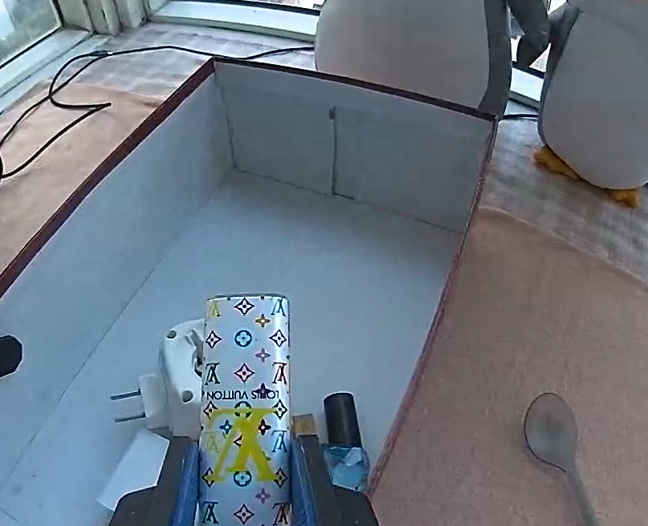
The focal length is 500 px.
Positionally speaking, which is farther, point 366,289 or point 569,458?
point 366,289

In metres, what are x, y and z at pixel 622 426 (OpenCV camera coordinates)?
(0.191, 0.092, 0.257)

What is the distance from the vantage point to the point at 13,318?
0.209 metres

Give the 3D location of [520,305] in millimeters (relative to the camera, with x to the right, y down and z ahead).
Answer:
(132, 25, 312)

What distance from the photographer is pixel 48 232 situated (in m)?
0.219

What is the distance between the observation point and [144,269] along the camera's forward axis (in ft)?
1.024

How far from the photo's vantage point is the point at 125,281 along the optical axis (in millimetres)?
295

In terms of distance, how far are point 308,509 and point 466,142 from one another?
0.250 m

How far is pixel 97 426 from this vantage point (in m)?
0.250

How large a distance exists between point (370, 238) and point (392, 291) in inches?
1.81

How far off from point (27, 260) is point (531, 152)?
408 millimetres

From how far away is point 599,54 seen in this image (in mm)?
318

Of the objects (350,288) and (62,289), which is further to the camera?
(350,288)

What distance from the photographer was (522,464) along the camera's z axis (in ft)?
0.800

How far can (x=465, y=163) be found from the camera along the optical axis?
30.0cm

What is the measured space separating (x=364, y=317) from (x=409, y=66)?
0.217 m

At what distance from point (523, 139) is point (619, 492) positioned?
31.8cm

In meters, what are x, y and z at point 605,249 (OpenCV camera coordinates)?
(0.225, -0.017, 0.349)

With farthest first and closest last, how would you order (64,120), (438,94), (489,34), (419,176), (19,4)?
(19,4) > (64,120) > (438,94) > (489,34) > (419,176)

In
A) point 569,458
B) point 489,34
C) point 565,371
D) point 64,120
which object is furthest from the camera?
point 64,120

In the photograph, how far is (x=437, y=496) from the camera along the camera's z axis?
23.4 centimetres

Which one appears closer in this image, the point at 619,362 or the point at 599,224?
the point at 619,362

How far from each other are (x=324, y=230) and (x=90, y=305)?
0.164 meters
